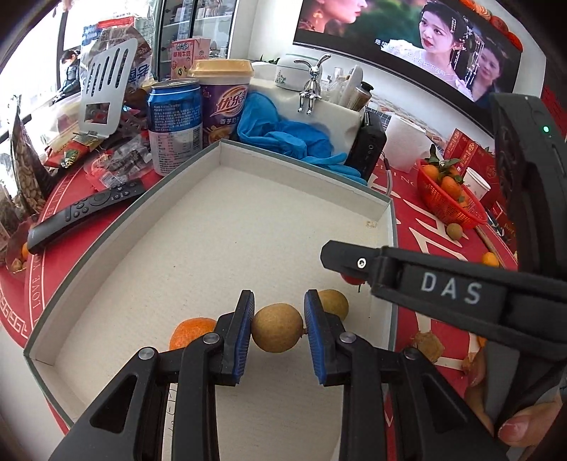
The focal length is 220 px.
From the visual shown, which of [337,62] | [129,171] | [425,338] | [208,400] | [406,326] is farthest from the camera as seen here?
[337,62]

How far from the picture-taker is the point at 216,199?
211 mm

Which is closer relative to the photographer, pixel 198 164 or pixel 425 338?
pixel 425 338

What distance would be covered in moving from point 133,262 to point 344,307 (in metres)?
0.164

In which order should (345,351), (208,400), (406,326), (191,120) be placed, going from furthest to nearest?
(191,120) → (406,326) → (345,351) → (208,400)

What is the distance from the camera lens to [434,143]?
1.154 meters

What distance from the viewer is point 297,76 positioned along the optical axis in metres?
0.210

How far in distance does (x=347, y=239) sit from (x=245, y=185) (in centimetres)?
12.3

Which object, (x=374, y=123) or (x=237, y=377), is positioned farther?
(x=374, y=123)

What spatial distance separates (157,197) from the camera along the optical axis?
16.5 centimetres

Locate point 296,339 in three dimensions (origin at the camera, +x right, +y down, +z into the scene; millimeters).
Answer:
(10, 49, 102)

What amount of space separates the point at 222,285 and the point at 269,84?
0.853ft

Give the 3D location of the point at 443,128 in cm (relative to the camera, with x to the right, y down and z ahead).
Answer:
(139.3, -96.2, 125.1)

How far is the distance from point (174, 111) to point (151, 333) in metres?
0.198

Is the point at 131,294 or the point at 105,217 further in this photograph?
the point at 105,217

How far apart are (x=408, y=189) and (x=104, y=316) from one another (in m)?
0.441

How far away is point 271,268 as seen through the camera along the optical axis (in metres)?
0.170

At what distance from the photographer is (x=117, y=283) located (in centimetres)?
13.4

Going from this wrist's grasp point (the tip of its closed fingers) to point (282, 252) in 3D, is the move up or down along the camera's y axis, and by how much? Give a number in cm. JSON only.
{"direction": "up", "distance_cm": 2.6}

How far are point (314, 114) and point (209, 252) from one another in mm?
208

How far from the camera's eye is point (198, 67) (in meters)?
0.175

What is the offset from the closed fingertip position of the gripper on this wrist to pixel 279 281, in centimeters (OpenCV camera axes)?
(0.1, -0.5, 3.4)

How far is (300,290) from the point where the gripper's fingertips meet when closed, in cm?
3.6

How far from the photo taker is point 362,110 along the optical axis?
0.252 m

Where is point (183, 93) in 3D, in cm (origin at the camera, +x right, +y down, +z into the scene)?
(-9.4, -14.7, 16.3)

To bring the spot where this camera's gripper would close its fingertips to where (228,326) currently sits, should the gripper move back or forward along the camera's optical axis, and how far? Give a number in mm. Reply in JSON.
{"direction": "back", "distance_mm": 44}

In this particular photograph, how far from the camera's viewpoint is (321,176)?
22.3cm
